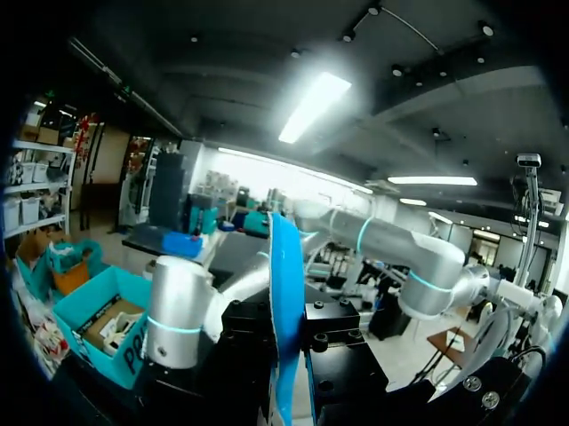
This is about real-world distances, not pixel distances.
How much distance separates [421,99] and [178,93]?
424.9 centimetres

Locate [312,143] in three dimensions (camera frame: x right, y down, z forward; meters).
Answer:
(0.536, -1.787, 4.211)

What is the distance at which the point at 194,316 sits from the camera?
0.235 m

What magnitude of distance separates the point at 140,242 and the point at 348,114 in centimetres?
317.9

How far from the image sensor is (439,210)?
495.4 cm

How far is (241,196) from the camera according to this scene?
4.541m

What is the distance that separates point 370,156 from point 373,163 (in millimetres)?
457

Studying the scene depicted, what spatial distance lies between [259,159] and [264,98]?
2216 millimetres

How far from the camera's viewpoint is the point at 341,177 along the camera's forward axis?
5190mm

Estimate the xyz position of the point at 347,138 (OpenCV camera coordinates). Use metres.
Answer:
(1.047, -1.473, 3.116)

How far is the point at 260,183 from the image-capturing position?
5.031 metres

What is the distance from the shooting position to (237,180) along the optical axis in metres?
4.926

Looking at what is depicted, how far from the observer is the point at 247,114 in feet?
11.614

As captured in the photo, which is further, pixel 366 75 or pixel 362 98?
pixel 362 98

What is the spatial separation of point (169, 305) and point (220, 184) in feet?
16.491

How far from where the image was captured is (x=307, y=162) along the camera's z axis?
196.37 inches

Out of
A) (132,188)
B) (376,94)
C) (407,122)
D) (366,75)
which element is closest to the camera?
(366,75)

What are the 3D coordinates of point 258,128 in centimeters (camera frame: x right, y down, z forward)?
(-78.4, -223.2, 423.5)

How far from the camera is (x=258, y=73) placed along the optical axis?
205.8 centimetres

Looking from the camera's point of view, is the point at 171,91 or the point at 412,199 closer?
the point at 171,91

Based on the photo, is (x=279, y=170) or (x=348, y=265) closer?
(x=348, y=265)

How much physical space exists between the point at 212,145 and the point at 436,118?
5.249 metres

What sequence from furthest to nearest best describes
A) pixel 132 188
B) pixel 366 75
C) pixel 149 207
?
pixel 132 188, pixel 366 75, pixel 149 207
